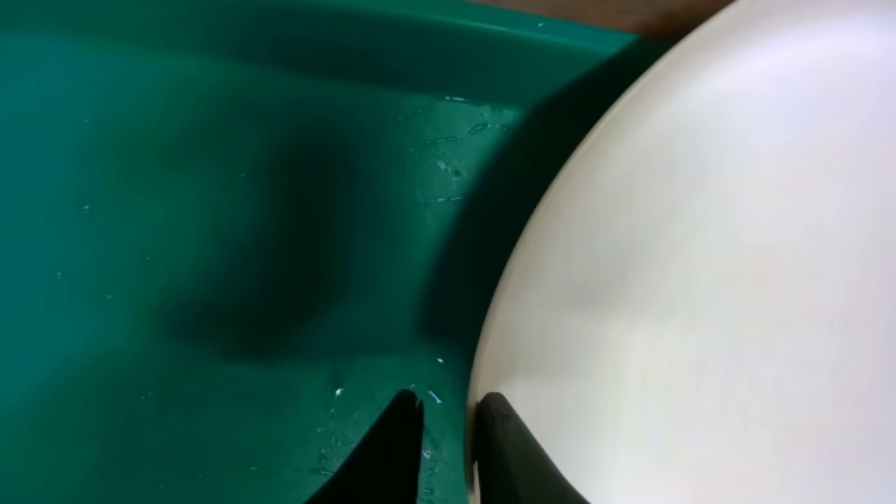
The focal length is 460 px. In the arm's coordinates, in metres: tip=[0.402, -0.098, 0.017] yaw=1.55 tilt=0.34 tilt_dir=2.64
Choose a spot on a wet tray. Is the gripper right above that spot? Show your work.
Wet tray: at (210, 210)
Spot straight below the gripper: (434, 378)
Offset right in the picture ≈ -0.051 m
Offset up in the picture ≈ 0.041 m
Picture right, in the arm's axes = (cos(yaw), sin(yaw)) = (cos(1.55), sin(1.55)) = (0.021, 1.000)
Picture up, in the arm's axes = (-sin(yaw), cos(yaw)) = (-1.000, 0.021)
Move = offset right × picture right + offset up × picture up = -0.051 × (0.021, 1.000) + 0.041 × (-1.000, 0.021) = (-0.042, -0.050) m
New position = tip + move = (0.402, -0.098) + (-0.042, -0.050) = (0.360, -0.148) m
Distance to move = √((-0.042)² + (-0.050)²) = 0.065 m
Lined up (within 0.02 m)? 0.065 ≥ 0.02, so no
